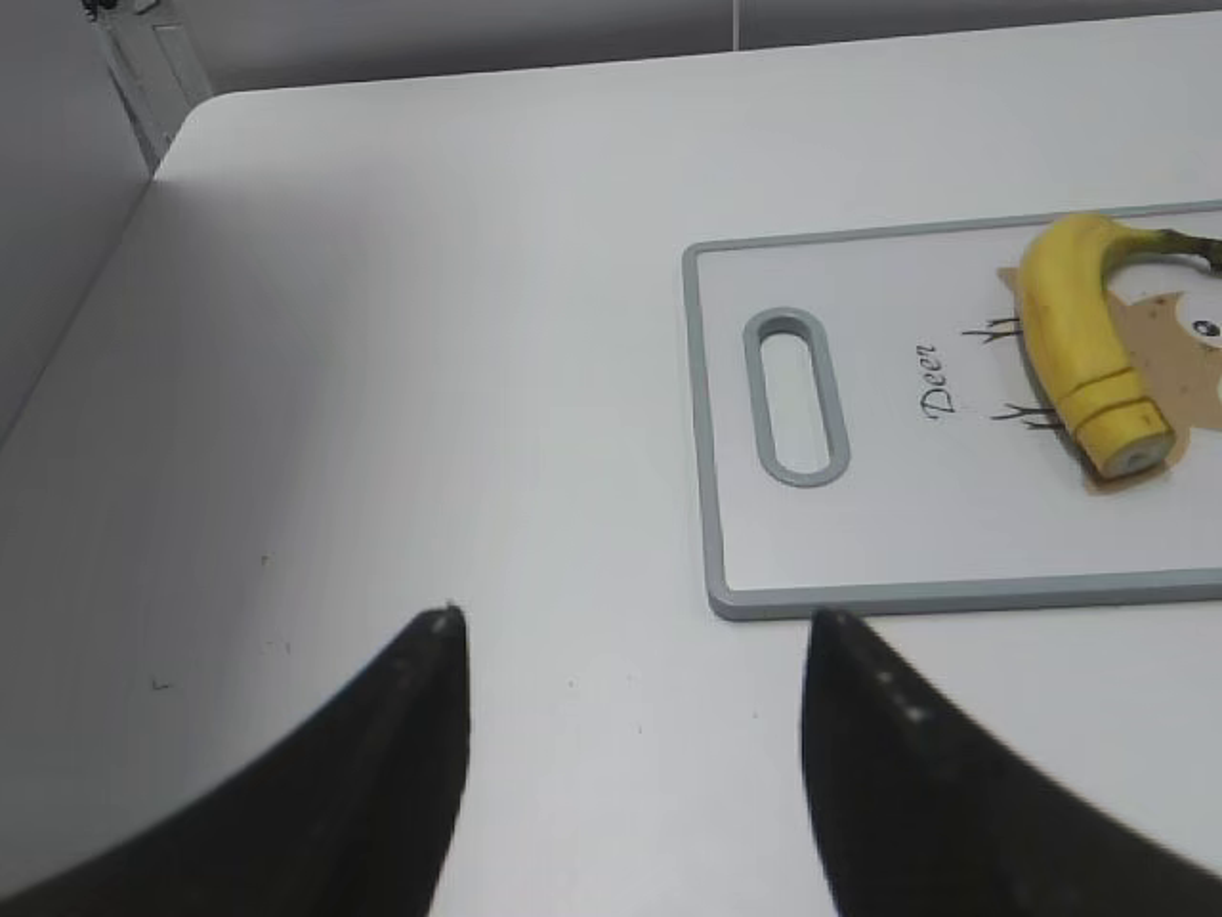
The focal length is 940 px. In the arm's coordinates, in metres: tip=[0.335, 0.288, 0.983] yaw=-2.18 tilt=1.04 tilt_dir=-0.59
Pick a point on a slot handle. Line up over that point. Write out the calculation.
Slot handle: pixel (795, 398)
Spot straight below the gripper: below the picture
Offset right in the picture ~ 0.073 m
Offset up in the picture ~ 0.242 m
Picture right, in the arm's axes = (cos(yaw), sin(yaw)) = (cos(-2.18), sin(-2.18)) = (-0.572, -0.820)
Picture up, in the arm's axes = (-sin(yaw), cos(yaw)) = (0.820, -0.572)
Move = offset right * picture right + offset up * picture up = 0.073 * (-0.572, -0.820) + 0.242 * (0.820, -0.572) = (0.157, -0.198) m
Goal = tip + move = (0.335, 0.288) + (0.157, -0.198) = (0.492, 0.090) m
Distance to move = sqrt(0.157**2 + (-0.198)**2) = 0.253 m
Already lined up (within 0.02 m)? 0.253 >= 0.02, so no
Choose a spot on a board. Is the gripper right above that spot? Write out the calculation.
Board: pixel (841, 554)
Spot straight below the gripper: below the picture
Offset right in the picture ~ 0.082 m
Offset up in the picture ~ 0.153 m
Picture right, in the arm's axes = (cos(yaw), sin(yaw)) = (cos(-2.18), sin(-2.18)) = (-0.572, -0.820)
Picture up, in the arm's axes = (-sin(yaw), cos(yaw)) = (0.820, -0.572)
Move = offset right * picture right + offset up * picture up = 0.082 * (-0.572, -0.820) + 0.153 * (0.820, -0.572) = (0.079, -0.155) m
Goal = tip + move = (0.335, 0.288) + (0.079, -0.155) = (0.414, 0.133) m
Distance to move = sqrt(0.079**2 + (-0.155)**2) = 0.174 m
Lined up (within 0.02 m)? 0.174 >= 0.02, so no
